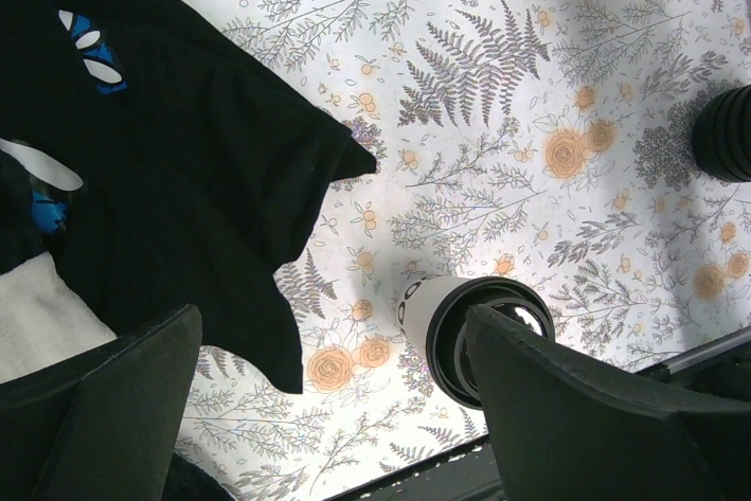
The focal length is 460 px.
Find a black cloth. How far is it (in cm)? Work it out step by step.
Position in the image: (203, 151)
Edge pixels: (62, 239), (219, 34)
Apparent size = √((219 − 62)² + (239 − 34)²) = 258 px
Physical size ≈ 18.0 cm
Depth = focal length × physical size ÷ apparent size = 460 × 18.0 ÷ 258 = 32.1 cm
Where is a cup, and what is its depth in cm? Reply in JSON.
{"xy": [437, 299], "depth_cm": 30.1}
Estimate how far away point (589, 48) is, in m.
0.418
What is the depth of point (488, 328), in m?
0.127
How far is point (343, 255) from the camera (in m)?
0.386
